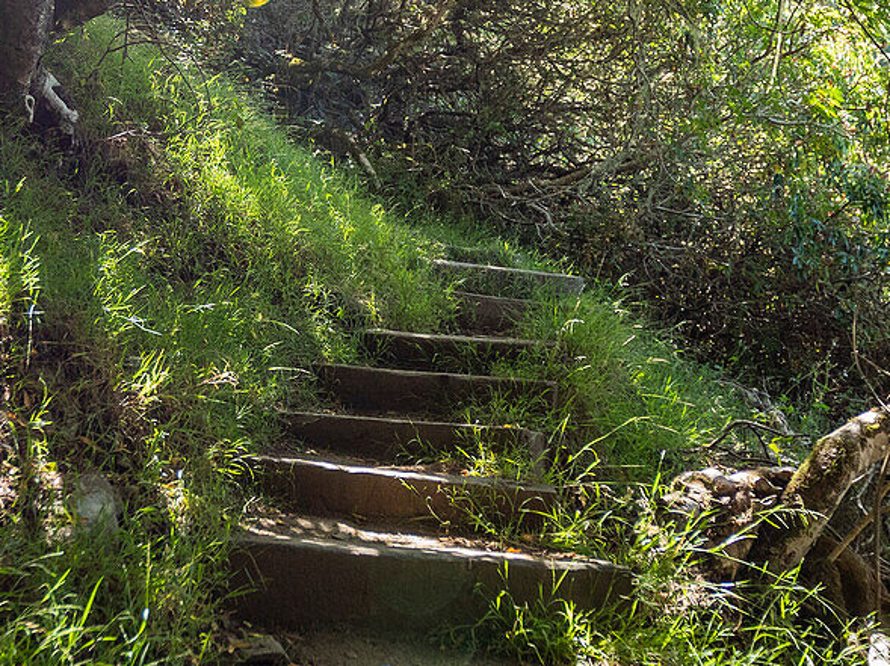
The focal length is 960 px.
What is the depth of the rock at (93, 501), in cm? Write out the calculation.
Endpoints: (92, 473), (93, 536)
Physical size ≈ 19.1 cm
Size in the image = √((93 − 92)² + (536 − 473)²) = 63 px
Distance from the camera = focal length × physical size ÷ size in the image = 960 × 19.1 ÷ 63 = 291.0 cm
